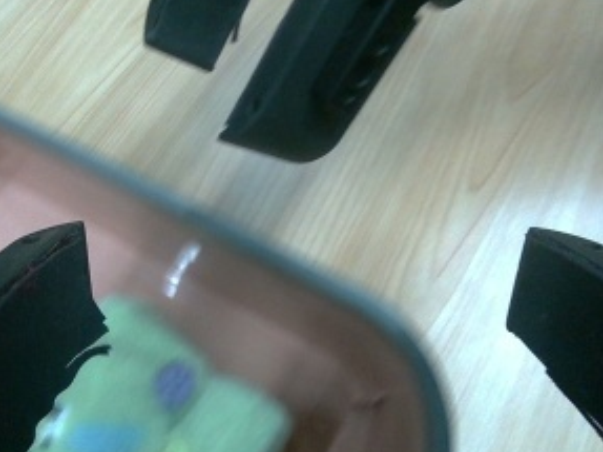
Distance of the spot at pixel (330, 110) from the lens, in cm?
9.4 cm
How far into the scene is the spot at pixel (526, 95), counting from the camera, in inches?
9.9 in
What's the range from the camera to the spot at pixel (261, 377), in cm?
19.8 cm
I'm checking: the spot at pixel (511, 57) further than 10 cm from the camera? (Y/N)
Y
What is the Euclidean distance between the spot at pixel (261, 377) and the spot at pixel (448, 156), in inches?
5.6 in
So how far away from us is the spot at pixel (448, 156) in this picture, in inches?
9.4 in
